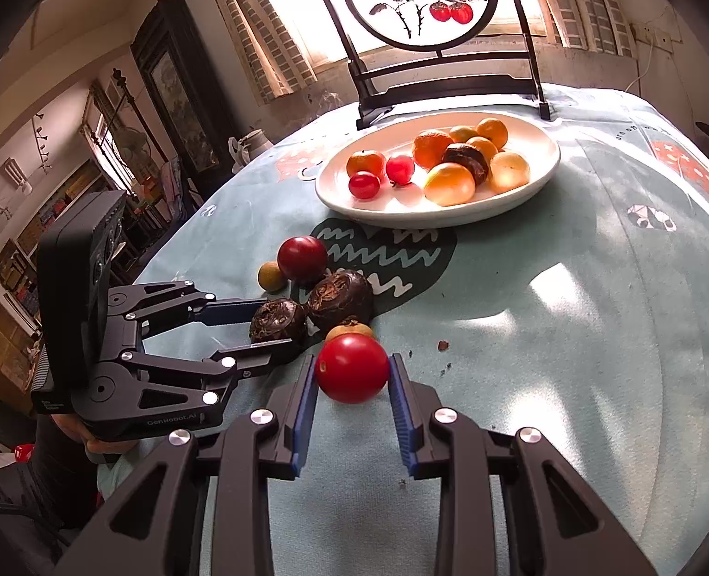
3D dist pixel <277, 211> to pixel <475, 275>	26.4 centimeters
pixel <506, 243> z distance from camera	17.9 centimeters
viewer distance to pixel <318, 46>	94.3 centimeters
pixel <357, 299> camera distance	17.4 centimeters
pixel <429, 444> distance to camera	6.8 centimeters
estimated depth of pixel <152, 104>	129.5 centimeters
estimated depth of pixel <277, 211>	34.7 centimeters
